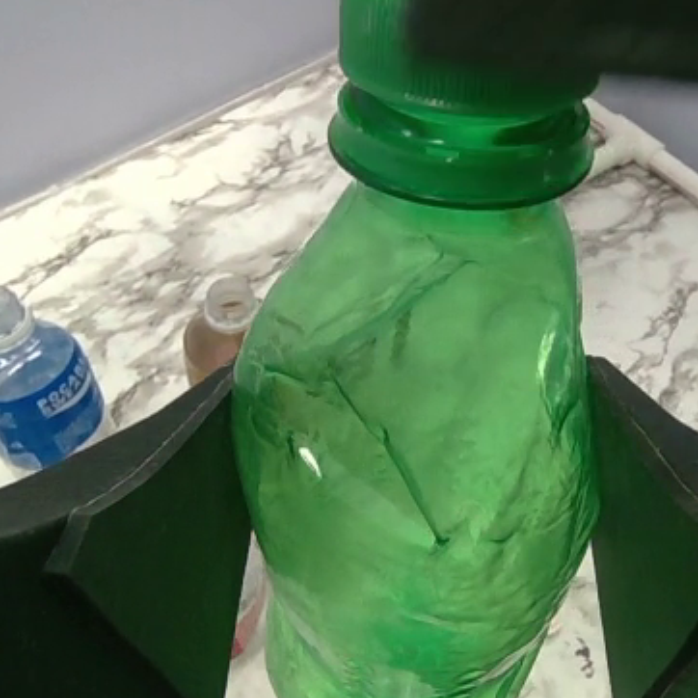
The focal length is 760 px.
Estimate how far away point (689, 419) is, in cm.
64.7
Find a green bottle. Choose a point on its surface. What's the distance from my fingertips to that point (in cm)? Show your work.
Where the fingertips would meet: pixel (423, 373), depth ≈ 14.9 cm
Green bottle: pixel (413, 442), depth ≈ 9.8 cm
Ahead = object depth - fingertip depth = 9.8 - 14.9 = -5.1 cm
Right of the fingertips ≈ 0.1 cm
Down from the fingertips ≈ 0.3 cm
Straight-line distance = √(ahead² + right² + down²) = √((-5.1)² + 0.1² + 0.3²) = 5.1 cm
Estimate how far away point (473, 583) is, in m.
0.102
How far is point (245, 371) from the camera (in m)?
0.116
